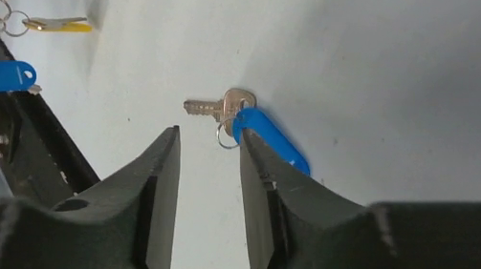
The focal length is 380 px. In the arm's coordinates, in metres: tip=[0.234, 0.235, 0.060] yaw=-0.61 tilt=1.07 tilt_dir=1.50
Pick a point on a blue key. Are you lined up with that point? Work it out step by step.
Blue key: at (10, 75)
Going straight down, the gripper lands at: (276, 123)
Error right in the image ≈ -0.178 m
Error up in the image ≈ 0.027 m
Image right, in the arm's axes = (cos(yaw), sin(yaw)) = (cos(-0.61), sin(-0.61)) = (0.820, -0.573)
Image up, in the arm's axes = (-sin(yaw), cos(yaw)) = (0.573, 0.820)
Move = error right × image right + error up × image up = -0.178 × (0.820, -0.573) + 0.027 × (0.573, 0.820) = (-0.130, 0.124) m
Goal = tip + move = (0.234, 0.235) + (-0.130, 0.124) = (0.104, 0.359) m
Length of the move = √((-0.130)² + 0.124²) = 0.180 m
Lined up (within 0.02 m)? 0.180 ≥ 0.02, so no
